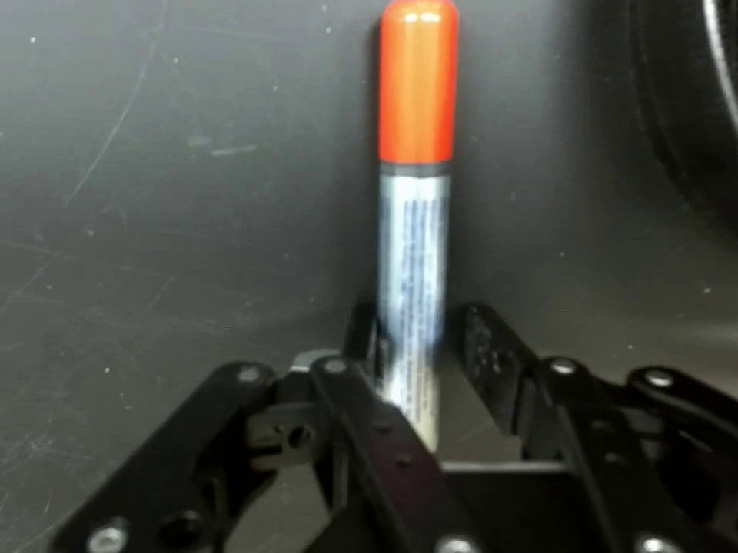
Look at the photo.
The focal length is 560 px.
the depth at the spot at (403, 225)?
5.7 in
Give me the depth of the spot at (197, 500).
3.4 in
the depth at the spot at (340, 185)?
6.1 in
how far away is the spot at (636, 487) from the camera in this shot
3.4 in
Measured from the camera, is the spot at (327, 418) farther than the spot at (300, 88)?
No
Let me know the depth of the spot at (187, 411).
4.2 in
